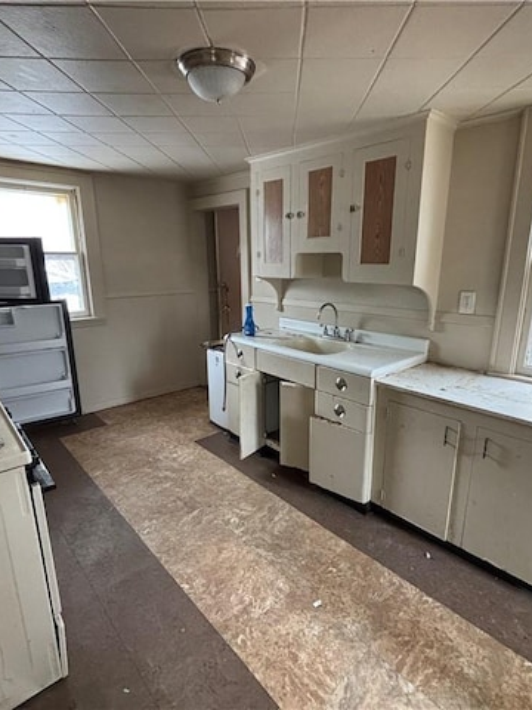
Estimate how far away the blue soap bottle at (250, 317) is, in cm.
312.1
